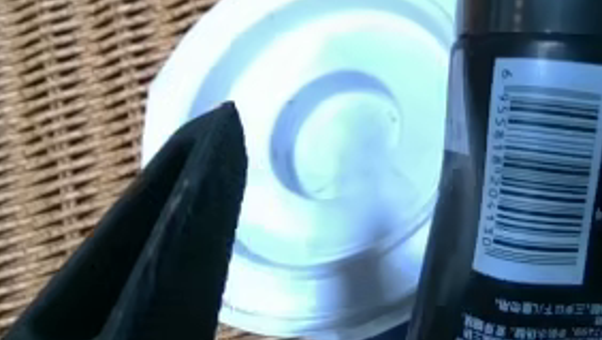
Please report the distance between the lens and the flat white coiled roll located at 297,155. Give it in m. ~0.183 m
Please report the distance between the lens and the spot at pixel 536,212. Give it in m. ~0.107 m
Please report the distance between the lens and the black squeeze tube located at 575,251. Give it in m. ~0.105 m
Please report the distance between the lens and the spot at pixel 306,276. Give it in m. ~0.160 m
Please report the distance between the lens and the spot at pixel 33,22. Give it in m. ~0.262 m
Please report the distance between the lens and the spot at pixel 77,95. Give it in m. ~0.251 m
